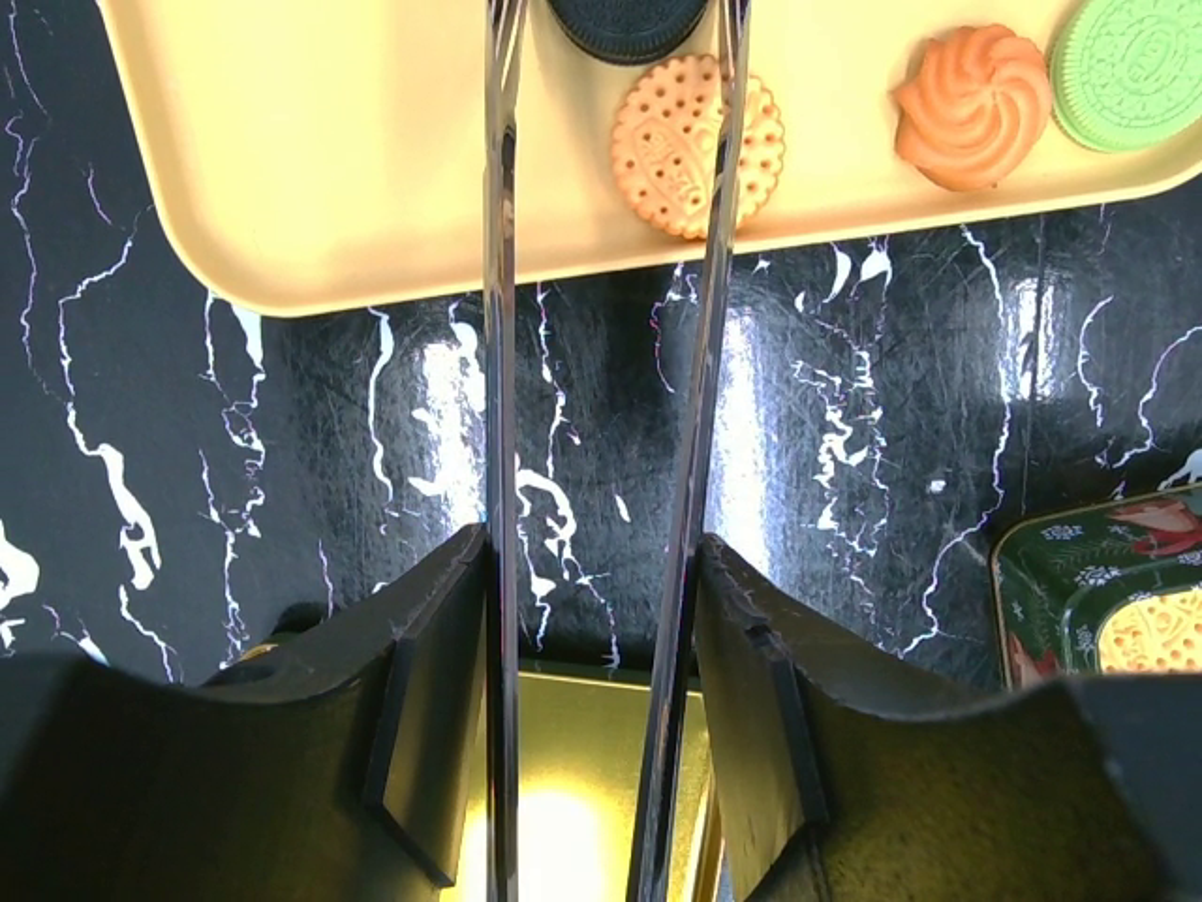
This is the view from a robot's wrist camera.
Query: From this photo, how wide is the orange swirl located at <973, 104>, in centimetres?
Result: 4
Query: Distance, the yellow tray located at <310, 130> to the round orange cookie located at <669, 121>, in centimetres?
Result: 10
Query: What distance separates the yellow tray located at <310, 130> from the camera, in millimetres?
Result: 211
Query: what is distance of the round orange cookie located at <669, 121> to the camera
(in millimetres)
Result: 198
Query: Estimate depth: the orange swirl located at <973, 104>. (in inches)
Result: 8
